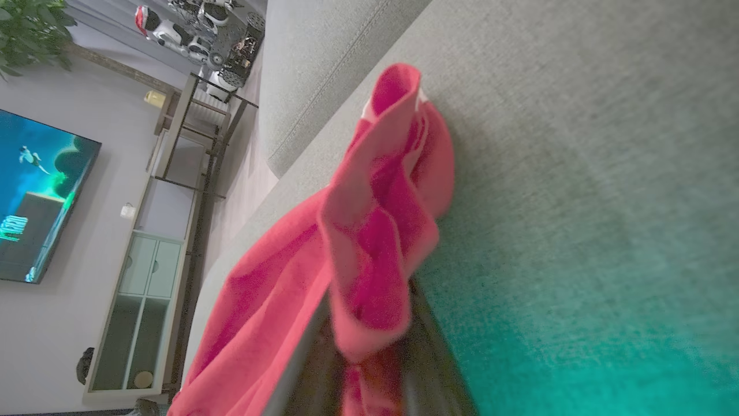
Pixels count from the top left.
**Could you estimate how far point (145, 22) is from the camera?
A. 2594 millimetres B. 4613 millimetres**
A

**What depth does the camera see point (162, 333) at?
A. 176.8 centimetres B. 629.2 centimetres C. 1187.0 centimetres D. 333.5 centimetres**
A

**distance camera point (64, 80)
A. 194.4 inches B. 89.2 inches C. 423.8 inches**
B

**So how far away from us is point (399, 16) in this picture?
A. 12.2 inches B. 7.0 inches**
A

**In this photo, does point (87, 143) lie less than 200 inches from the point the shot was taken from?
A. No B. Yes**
B

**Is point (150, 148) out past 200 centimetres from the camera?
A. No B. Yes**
B

